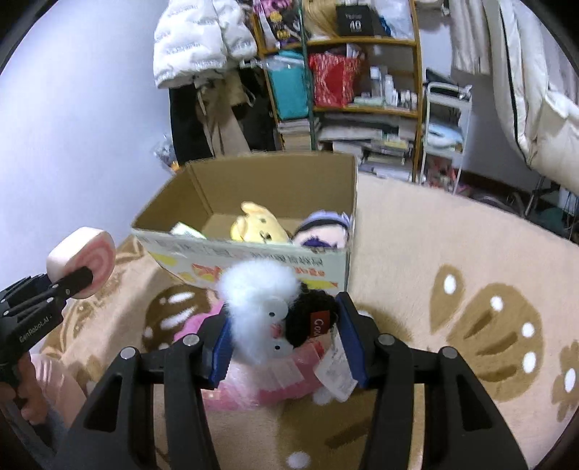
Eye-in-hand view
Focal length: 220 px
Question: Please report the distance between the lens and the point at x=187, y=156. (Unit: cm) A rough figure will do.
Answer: 99

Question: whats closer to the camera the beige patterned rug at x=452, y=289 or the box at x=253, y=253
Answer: box

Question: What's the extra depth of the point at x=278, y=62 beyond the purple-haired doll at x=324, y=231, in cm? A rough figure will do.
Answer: 51

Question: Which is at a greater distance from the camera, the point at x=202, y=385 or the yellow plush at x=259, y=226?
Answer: yellow plush at x=259, y=226

